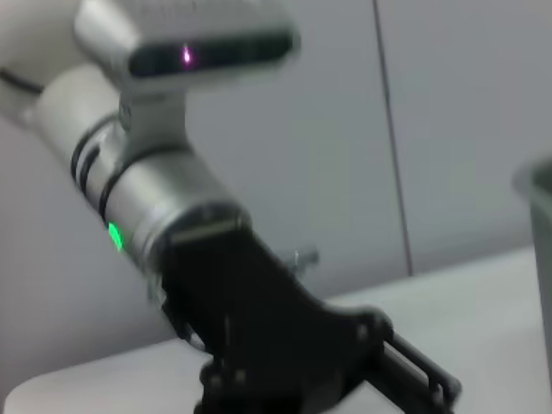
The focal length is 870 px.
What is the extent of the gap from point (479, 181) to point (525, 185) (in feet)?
1.229

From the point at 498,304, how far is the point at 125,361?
306 mm

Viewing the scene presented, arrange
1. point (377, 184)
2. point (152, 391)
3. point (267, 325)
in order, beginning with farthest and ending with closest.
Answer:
point (377, 184) > point (152, 391) > point (267, 325)

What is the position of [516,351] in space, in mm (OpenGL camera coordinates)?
(173, -104, -622)

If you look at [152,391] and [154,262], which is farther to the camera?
[152,391]

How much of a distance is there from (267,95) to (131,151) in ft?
1.012

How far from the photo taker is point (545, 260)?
1.361ft

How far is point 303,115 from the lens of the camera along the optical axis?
0.735 m

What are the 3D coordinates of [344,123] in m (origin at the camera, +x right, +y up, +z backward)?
(0.059, 0.072, -0.744)

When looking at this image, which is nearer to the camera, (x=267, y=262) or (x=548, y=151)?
(x=267, y=262)

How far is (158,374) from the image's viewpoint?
68.4cm

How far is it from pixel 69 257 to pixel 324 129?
0.240m

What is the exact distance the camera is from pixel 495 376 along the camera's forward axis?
0.599 metres

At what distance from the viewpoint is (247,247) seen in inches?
16.07

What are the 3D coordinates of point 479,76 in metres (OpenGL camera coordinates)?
(0.179, 0.115, -0.760)

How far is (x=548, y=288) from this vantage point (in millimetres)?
426

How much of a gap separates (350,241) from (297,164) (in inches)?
3.46

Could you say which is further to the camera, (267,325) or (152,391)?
(152,391)

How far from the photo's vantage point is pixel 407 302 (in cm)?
72.1

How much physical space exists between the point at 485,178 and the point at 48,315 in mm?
405

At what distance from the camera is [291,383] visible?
355mm

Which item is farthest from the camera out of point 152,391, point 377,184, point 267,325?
point 377,184

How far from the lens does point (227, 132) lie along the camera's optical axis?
72.5 centimetres
